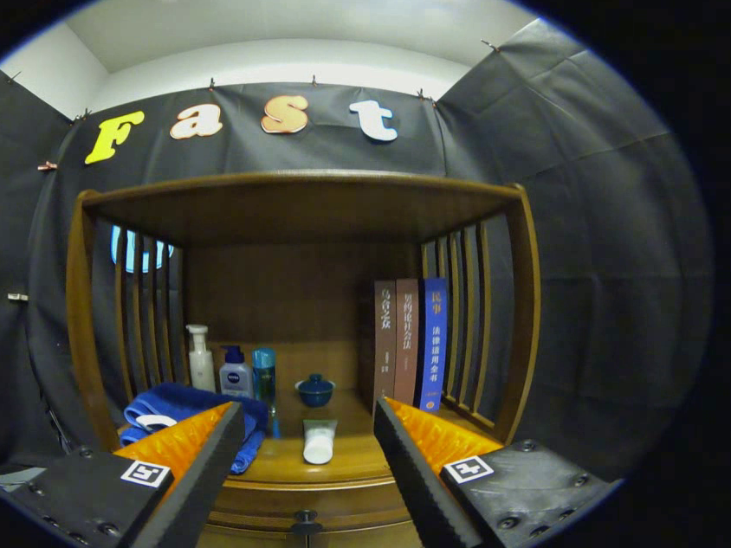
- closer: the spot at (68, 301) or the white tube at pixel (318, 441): the spot at (68, 301)
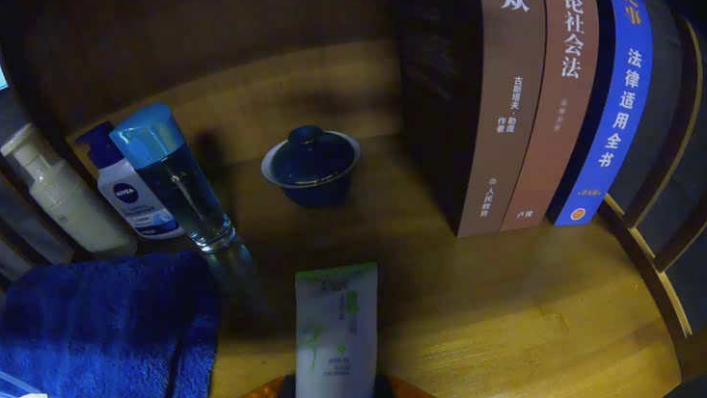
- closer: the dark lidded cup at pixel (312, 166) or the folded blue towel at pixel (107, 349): the folded blue towel
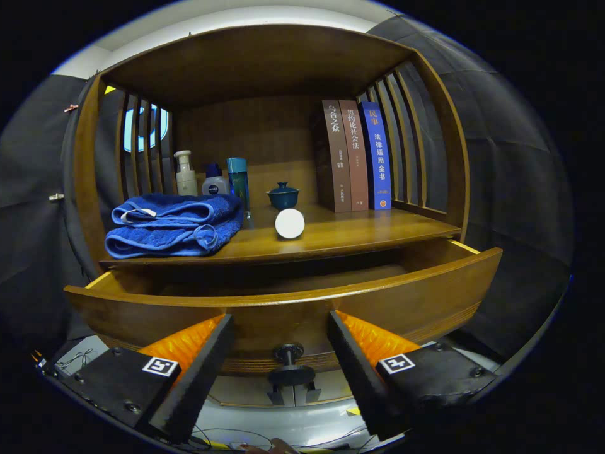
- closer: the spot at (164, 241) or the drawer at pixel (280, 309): the drawer at pixel (280, 309)
